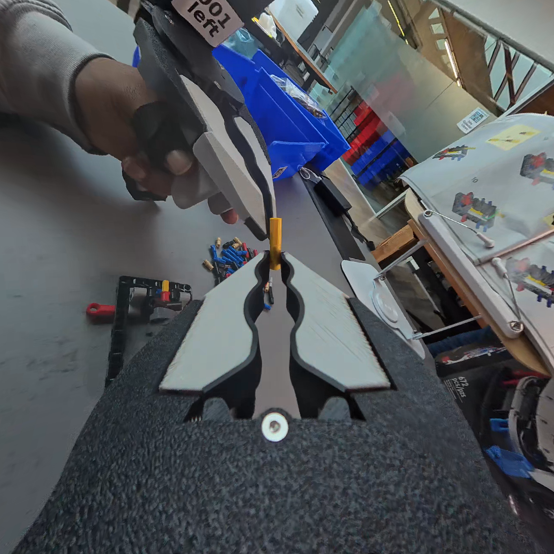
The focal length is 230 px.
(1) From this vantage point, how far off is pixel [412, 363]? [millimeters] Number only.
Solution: 70
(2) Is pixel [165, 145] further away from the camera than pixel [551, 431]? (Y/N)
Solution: N.
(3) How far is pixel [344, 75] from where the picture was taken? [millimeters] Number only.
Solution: 4846
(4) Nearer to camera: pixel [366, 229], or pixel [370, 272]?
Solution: pixel [370, 272]
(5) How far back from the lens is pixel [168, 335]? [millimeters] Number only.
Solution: 79
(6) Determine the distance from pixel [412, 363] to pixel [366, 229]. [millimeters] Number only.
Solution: 3448
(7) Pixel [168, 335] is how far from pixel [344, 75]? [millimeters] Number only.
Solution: 6520
